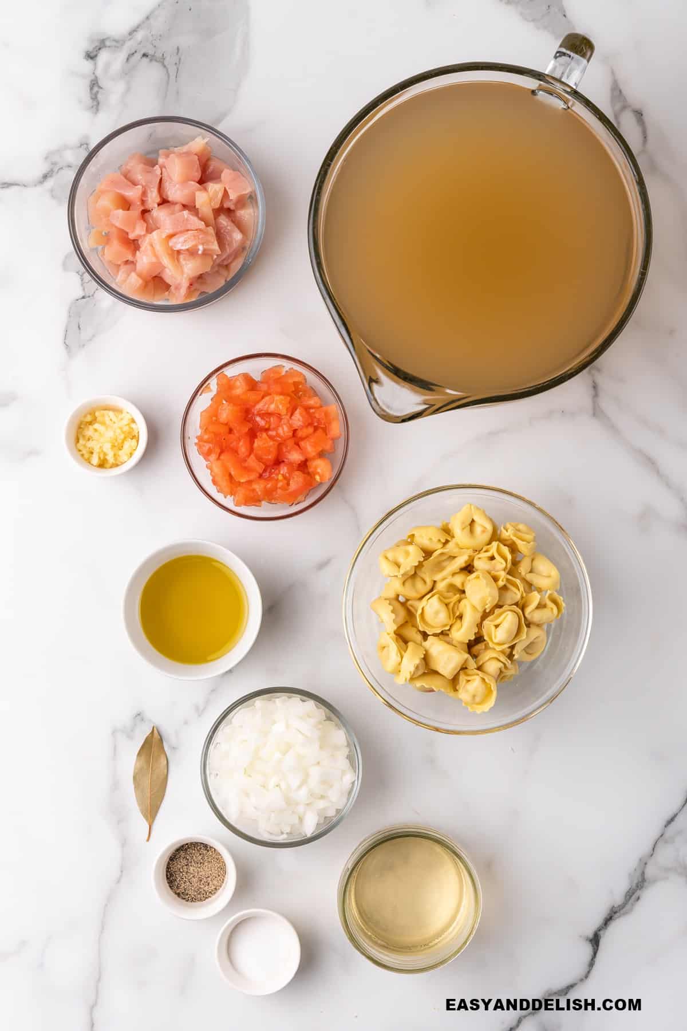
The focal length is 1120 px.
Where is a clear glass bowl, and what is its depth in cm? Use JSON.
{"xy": [530, 673], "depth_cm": 71.1}
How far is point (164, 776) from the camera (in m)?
0.747
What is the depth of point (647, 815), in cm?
74.0
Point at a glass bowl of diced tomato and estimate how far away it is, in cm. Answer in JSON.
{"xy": [264, 437], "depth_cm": 70.5}
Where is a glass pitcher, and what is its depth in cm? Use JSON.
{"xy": [559, 89], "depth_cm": 58.7}
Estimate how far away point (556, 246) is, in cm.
58.1
